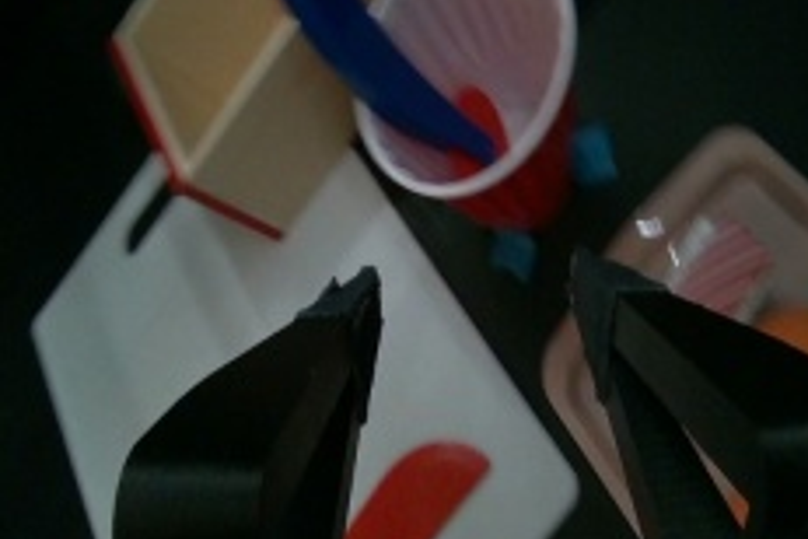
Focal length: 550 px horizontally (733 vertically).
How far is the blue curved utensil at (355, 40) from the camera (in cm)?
22.2
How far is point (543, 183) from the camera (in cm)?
24.9
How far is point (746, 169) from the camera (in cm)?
27.5
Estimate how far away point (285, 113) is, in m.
0.313
